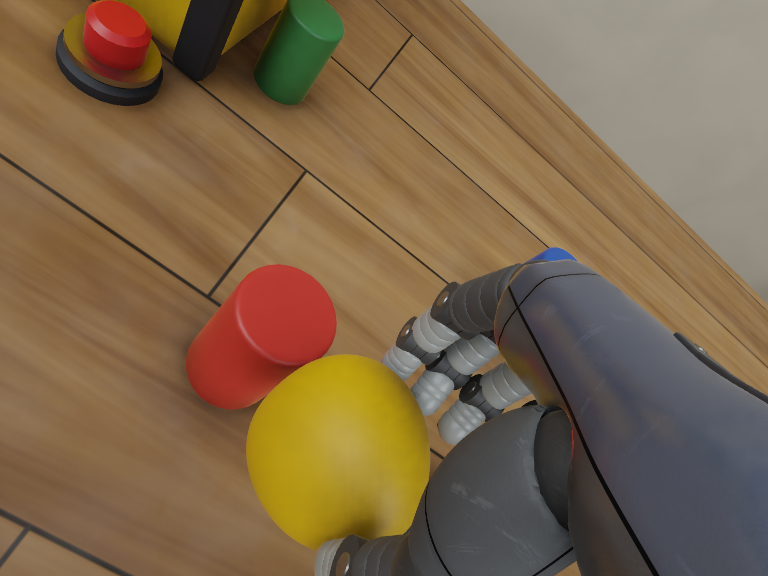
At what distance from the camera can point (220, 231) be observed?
33.3 centimetres

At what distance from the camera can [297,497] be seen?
0.161 meters

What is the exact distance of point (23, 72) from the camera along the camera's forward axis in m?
0.304

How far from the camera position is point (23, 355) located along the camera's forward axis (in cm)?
24.5

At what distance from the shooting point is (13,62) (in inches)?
11.94

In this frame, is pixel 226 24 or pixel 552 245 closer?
pixel 226 24

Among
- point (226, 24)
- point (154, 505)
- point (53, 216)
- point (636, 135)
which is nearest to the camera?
point (154, 505)

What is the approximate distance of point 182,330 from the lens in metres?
0.292

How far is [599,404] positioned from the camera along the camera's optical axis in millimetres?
86

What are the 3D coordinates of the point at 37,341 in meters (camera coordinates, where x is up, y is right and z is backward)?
(-0.026, -0.170, -0.251)

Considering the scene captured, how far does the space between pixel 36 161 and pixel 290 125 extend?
0.182 meters

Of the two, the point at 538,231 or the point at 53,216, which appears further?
the point at 538,231

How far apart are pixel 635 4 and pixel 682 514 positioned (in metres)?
1.779

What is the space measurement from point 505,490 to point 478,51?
0.661 meters

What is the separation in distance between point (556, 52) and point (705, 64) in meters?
0.430

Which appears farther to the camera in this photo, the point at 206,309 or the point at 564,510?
the point at 206,309

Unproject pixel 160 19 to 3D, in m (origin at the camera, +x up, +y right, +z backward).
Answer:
(0.183, -0.152, -0.347)

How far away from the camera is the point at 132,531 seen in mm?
240

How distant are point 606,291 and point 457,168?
41.7 centimetres

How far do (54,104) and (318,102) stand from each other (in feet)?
0.659

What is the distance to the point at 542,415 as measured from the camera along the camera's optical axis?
0.103 meters

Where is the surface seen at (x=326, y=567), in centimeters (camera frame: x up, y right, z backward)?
(-8.4, -1.7, -15.3)

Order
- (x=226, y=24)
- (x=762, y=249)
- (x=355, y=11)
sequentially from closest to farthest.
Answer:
(x=226, y=24), (x=355, y=11), (x=762, y=249)
